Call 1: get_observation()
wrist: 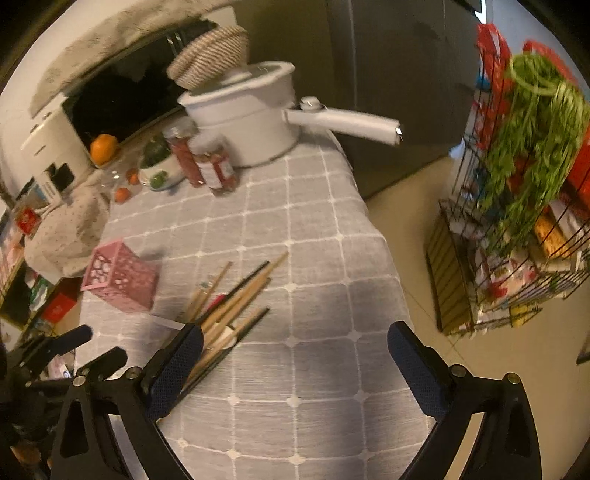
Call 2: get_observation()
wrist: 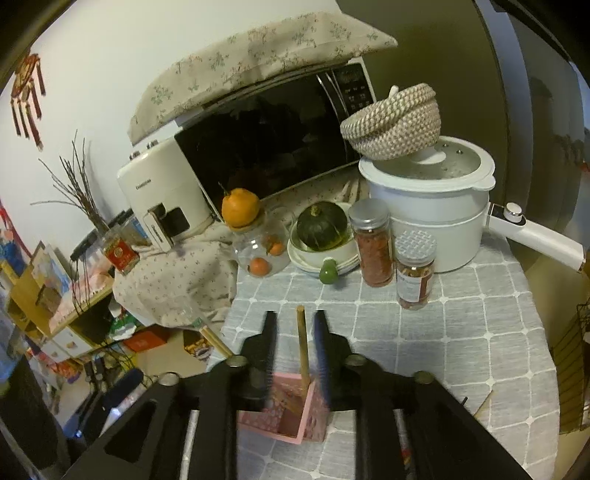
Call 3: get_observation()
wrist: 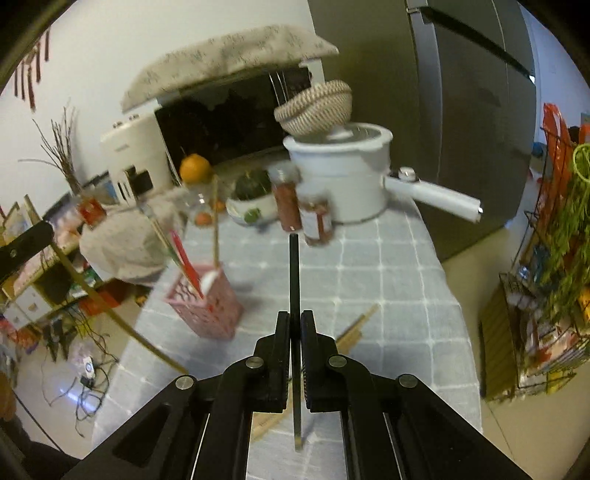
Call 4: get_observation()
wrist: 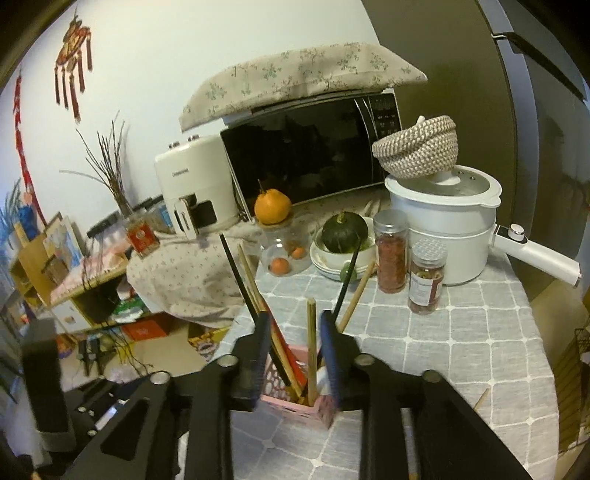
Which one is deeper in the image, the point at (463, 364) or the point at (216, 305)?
point at (216, 305)
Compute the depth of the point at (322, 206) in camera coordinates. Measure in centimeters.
59.4
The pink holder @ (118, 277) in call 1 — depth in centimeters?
23.2
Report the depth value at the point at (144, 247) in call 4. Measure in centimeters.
64.9
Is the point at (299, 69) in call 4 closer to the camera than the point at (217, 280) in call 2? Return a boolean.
true
